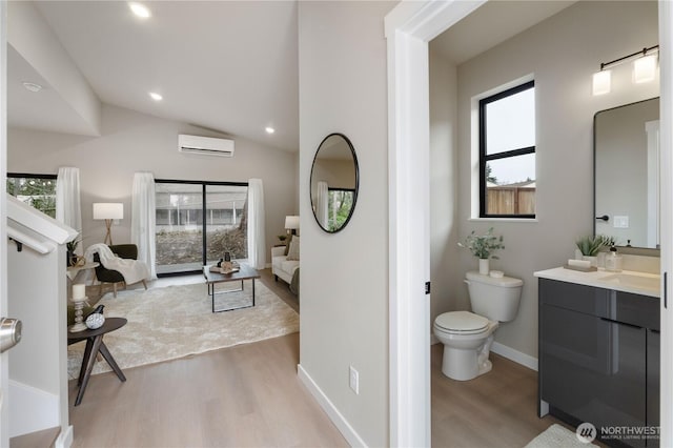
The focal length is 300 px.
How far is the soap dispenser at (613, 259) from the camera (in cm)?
176.3
